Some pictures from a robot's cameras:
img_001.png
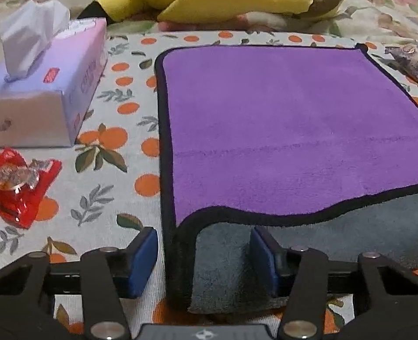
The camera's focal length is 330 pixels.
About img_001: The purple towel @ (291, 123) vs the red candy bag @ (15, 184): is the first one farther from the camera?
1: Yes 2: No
1

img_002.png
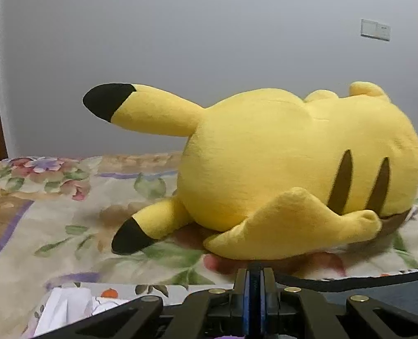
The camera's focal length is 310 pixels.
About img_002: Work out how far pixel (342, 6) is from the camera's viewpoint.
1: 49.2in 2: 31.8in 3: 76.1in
1

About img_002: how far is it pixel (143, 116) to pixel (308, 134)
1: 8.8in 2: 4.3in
1

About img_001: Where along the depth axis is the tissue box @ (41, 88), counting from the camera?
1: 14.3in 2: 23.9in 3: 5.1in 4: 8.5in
4

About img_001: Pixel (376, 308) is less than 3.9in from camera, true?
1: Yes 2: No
1

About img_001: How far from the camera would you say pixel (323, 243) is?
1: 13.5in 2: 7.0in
2

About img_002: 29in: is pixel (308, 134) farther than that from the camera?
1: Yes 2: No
2

